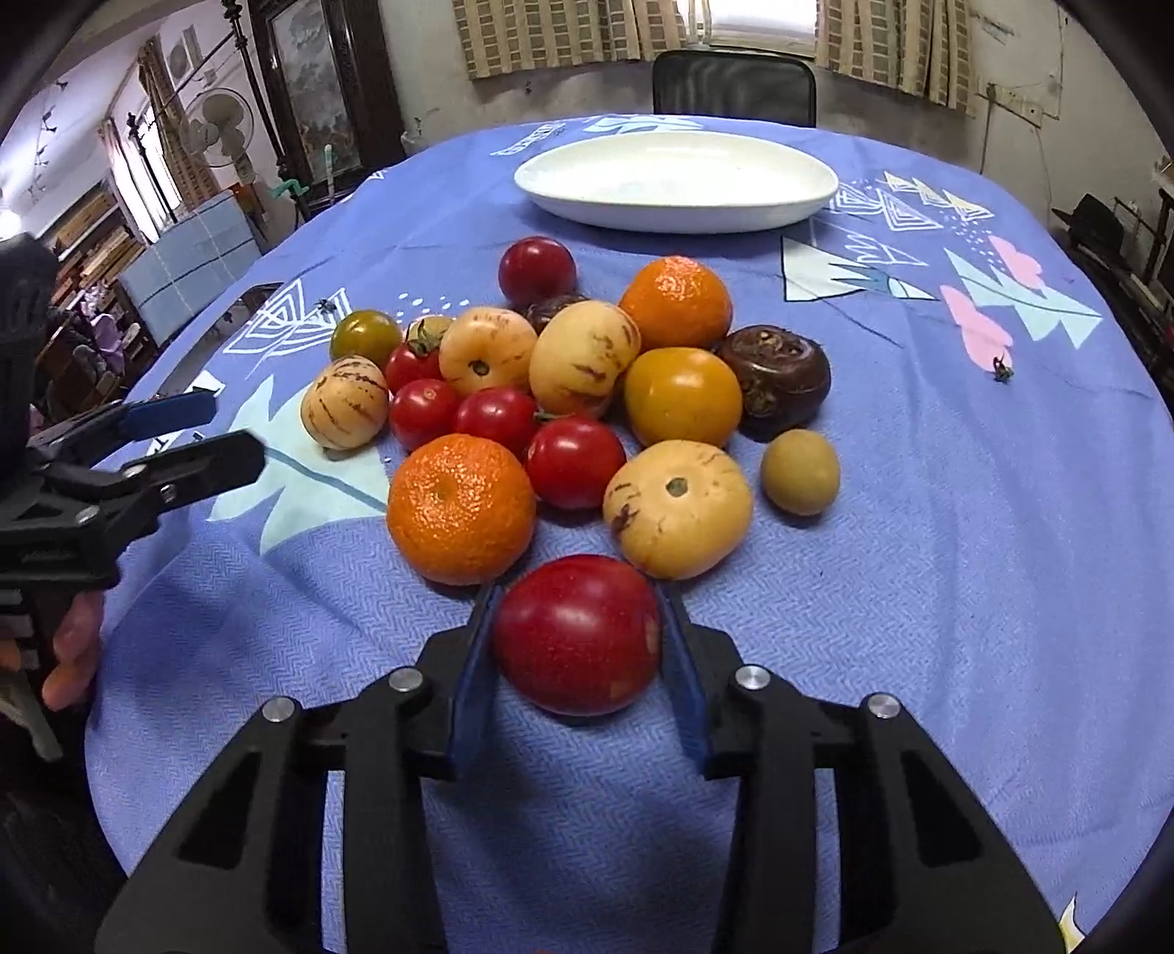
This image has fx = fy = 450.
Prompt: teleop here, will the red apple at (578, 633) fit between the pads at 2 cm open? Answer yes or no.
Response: No.

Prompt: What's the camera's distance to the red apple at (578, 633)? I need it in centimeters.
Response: I'd estimate 9.0 cm.

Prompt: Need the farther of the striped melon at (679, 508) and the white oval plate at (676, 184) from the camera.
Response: Farther: the white oval plate

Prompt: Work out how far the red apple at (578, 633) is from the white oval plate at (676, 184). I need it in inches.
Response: Somewhere around 14.5 in.

